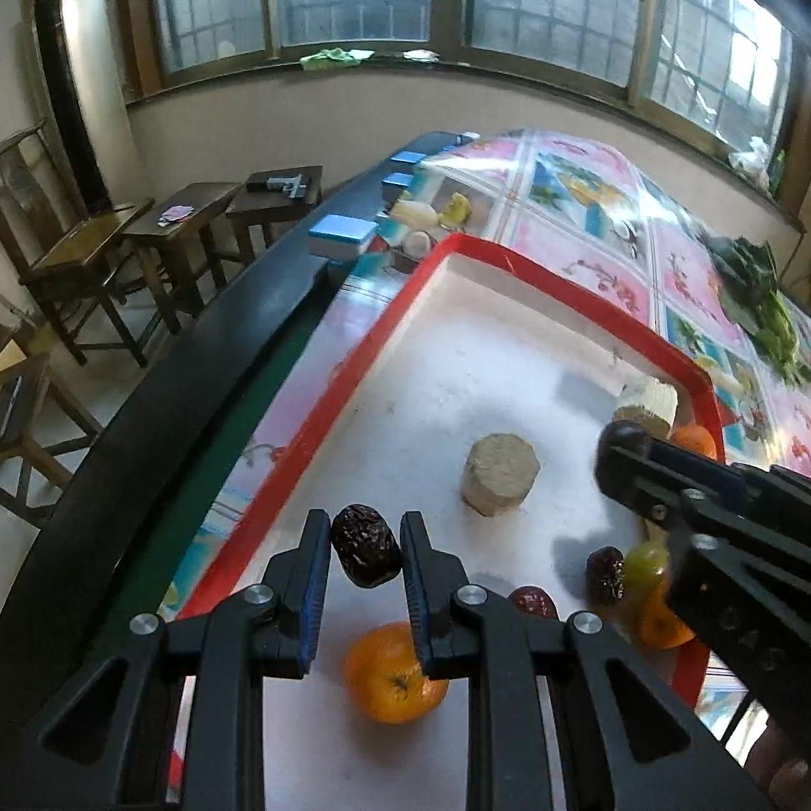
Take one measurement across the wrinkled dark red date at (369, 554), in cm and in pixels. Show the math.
Physical size: about 2.6 cm
Edge pixels: (347, 505), (383, 584)
Size in pixels = sqrt((383 - 347)^2 + (584 - 505)^2) = 87 px
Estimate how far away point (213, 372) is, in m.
0.195
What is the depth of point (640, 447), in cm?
10.7
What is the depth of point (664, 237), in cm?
25.8
